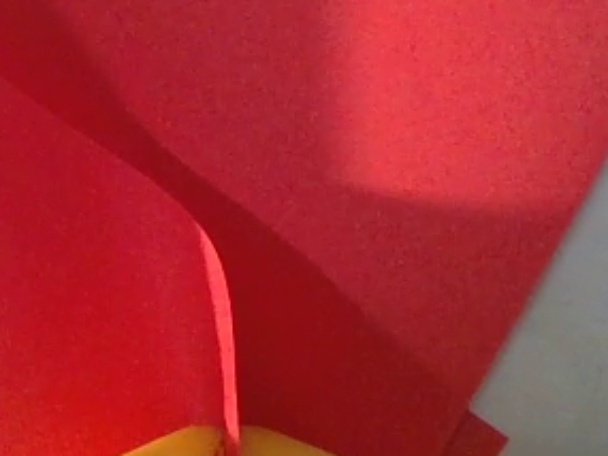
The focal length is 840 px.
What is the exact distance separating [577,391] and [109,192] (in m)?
0.056

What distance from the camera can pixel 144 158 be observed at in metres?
0.100

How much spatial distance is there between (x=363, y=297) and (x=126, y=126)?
3.5 centimetres

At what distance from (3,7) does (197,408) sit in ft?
0.189

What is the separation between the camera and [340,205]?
0.094 m

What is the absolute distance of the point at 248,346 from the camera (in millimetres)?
96

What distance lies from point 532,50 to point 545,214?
0.017 metres

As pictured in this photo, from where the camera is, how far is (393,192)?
92 millimetres

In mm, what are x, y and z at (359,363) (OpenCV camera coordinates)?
(6, 14, 93)

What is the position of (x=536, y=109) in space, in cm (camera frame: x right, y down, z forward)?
(2.4, -1.2, 8.9)

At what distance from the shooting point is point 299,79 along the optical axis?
0.095 metres

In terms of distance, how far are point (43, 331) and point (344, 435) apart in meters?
0.038

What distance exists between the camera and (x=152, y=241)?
0.099 metres

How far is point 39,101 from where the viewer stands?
0.340 ft

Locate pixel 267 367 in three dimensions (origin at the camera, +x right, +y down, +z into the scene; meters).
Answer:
(-0.004, 0.015, 0.095)

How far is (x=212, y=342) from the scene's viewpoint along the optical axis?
97mm

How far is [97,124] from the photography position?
4.01 inches
